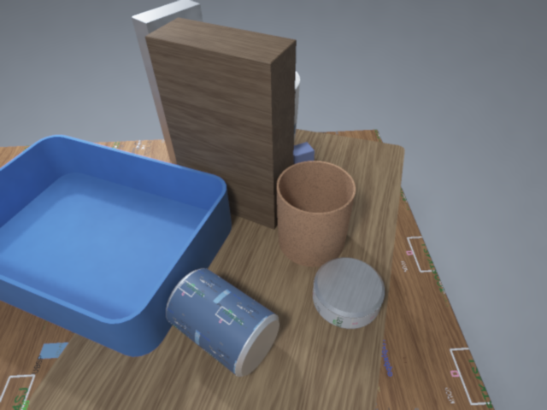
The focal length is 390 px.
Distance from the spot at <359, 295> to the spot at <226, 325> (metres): 0.162
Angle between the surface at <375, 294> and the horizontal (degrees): 1
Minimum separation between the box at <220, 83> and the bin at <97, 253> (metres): 0.006
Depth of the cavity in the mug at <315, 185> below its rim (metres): 0.104
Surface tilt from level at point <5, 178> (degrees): 90
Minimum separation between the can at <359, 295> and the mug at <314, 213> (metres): 0.014
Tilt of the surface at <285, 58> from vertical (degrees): 0
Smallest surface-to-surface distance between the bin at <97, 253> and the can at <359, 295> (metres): 0.145
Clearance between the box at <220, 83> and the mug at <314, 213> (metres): 0.007
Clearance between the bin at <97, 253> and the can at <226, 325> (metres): 0.005
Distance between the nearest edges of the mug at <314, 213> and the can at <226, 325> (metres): 0.097
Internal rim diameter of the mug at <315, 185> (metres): 0.093
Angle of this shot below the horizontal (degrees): 46
